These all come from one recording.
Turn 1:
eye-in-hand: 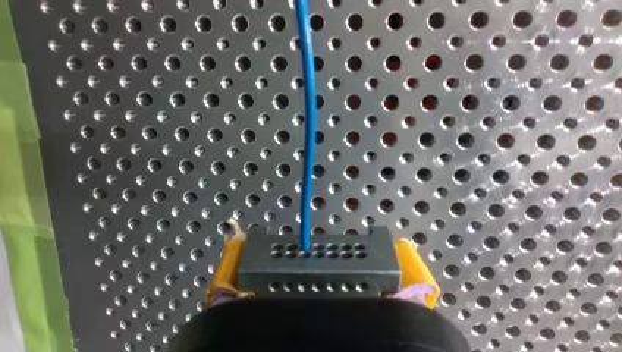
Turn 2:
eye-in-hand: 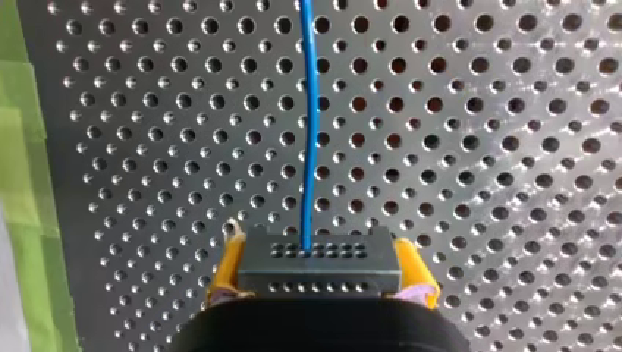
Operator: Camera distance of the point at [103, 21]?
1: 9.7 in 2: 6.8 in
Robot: 1: 9.7 in
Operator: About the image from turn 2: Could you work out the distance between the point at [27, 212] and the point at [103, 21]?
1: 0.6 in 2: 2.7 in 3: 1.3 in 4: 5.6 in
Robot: 4: 5.6 in
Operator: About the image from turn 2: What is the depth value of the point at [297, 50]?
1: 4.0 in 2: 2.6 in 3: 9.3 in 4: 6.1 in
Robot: 3: 9.3 in
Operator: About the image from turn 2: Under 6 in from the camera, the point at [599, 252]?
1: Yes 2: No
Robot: 2: No
